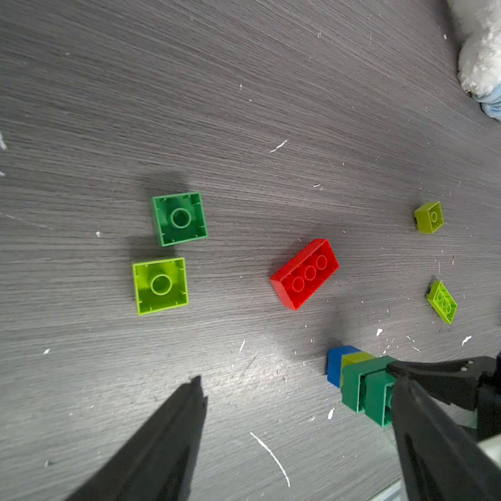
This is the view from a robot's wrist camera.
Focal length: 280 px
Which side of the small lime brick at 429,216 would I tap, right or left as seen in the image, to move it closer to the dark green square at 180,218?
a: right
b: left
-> a
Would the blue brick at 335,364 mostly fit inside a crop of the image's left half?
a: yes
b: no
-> b
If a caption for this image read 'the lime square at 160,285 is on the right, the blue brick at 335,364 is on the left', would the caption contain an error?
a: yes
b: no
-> a
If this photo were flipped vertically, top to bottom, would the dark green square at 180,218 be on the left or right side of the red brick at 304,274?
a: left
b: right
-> a
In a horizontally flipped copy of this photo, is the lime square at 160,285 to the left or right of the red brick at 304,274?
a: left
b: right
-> b
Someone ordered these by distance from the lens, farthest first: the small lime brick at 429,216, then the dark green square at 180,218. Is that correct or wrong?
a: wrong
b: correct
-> b
